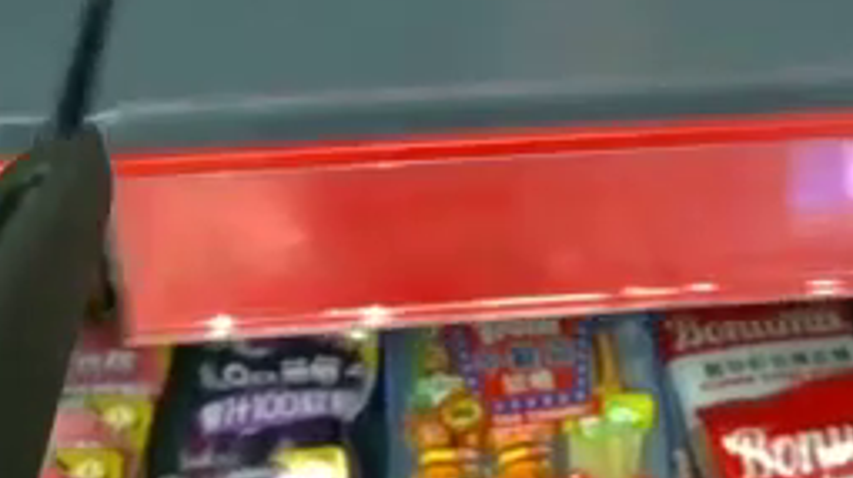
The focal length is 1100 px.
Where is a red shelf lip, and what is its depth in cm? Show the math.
Location: (403, 232)
Edges: (818, 115), (829, 292)
Apparent span = √((829 - 818)² + (292 - 115)²) = 177 px
True span ≈ 3.8 cm
Depth = focal length · true span / apparent span = 1100 · 3.8 / 177 = 23.6 cm
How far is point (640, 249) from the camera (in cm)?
22.6
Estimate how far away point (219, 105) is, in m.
0.221
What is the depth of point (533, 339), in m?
0.629
